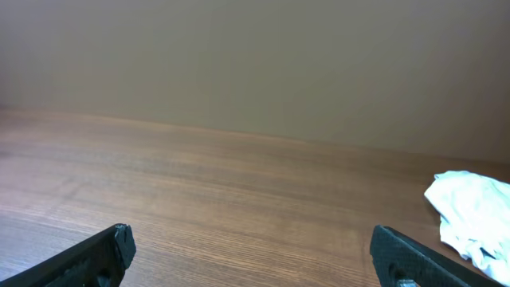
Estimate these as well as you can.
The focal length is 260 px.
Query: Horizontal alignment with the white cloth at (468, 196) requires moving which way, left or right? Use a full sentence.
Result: Relative to the end effector, the white cloth falls on the right.
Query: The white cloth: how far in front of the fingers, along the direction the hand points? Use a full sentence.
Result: The fingertips would draw level with the white cloth after a forward move of 23.4 centimeters.
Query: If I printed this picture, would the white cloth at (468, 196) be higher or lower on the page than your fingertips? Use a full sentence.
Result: The white cloth at (468, 196) is higher in the picture.
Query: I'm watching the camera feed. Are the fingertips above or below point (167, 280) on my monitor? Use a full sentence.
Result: The fingertips appear above point (167, 280) in the picture.
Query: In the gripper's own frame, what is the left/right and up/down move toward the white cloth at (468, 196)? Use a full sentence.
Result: It's 30.9 centimeters right and 15.3 centimeters down in the gripper's frame.
